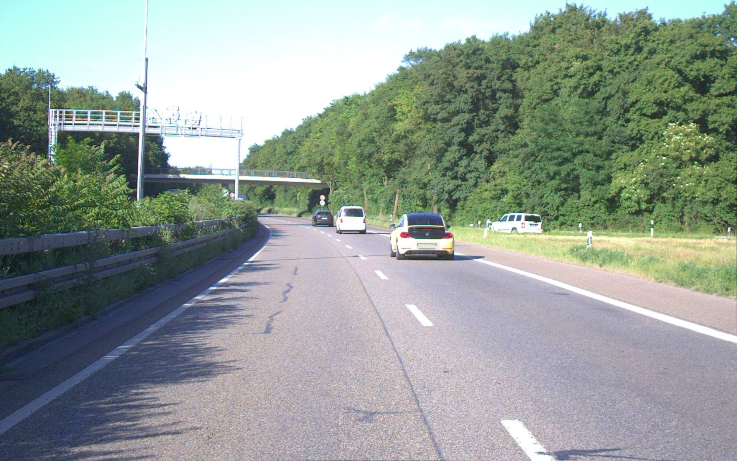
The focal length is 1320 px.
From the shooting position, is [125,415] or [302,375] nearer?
[125,415]

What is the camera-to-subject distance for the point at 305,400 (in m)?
10.7

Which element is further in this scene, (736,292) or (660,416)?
(736,292)

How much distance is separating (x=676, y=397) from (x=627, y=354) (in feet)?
10.8

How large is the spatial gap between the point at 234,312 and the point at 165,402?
8.95 meters

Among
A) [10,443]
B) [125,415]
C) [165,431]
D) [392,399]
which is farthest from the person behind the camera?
[392,399]

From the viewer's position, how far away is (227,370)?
41.3 feet

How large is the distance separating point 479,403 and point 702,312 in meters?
10.9

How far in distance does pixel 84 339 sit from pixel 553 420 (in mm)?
7625

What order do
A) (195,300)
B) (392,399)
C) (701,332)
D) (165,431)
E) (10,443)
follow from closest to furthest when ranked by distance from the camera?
(10,443) → (165,431) → (392,399) → (701,332) → (195,300)

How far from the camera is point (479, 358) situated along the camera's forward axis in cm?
1383

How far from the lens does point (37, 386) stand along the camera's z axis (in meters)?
11.4

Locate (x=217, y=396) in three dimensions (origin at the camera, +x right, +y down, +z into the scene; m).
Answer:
(-1.23, 1.40, 10.88)

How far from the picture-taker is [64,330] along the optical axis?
15.7m

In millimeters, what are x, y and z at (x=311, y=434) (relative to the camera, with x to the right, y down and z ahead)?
(-382, 1434, 9122)

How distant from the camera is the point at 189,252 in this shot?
28739 millimetres

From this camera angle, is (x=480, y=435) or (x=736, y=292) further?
(x=736, y=292)

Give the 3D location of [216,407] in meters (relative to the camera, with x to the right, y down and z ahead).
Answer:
(-1.16, 1.40, 10.21)

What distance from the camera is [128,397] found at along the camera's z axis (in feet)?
35.5

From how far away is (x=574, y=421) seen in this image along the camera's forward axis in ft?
32.2

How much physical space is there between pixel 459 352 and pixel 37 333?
4608 mm

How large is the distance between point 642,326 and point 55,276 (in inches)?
315

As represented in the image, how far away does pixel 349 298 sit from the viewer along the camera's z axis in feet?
75.0
